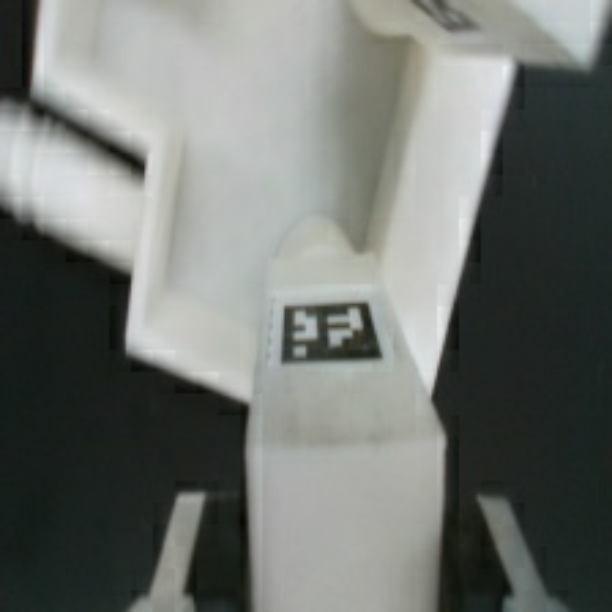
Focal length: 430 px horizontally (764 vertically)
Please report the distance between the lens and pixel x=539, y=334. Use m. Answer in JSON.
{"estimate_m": 0.165}
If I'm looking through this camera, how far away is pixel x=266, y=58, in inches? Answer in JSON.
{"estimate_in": 5.6}
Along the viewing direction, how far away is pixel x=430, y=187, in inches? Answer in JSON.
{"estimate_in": 4.9}
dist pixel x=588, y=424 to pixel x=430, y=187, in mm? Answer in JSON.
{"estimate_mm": 101}
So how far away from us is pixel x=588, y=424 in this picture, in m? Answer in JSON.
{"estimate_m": 0.172}
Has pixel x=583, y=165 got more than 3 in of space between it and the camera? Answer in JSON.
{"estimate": true}
